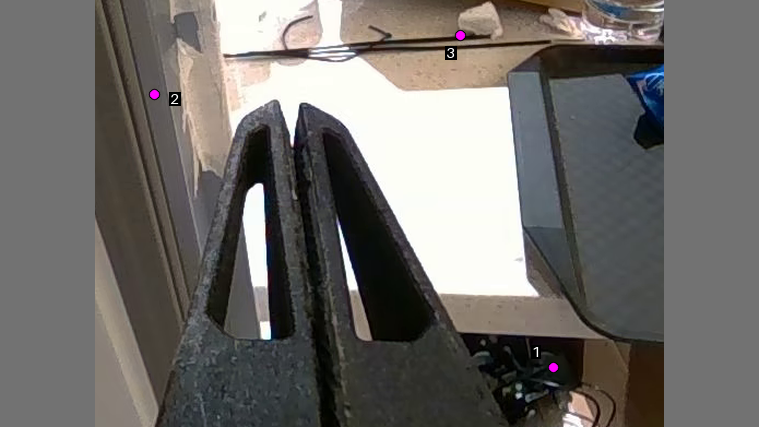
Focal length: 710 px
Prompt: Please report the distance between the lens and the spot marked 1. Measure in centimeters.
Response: 146.6cm

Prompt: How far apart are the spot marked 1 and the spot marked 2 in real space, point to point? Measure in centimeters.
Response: 132.2cm

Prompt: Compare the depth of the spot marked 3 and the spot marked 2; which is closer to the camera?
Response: the spot marked 2

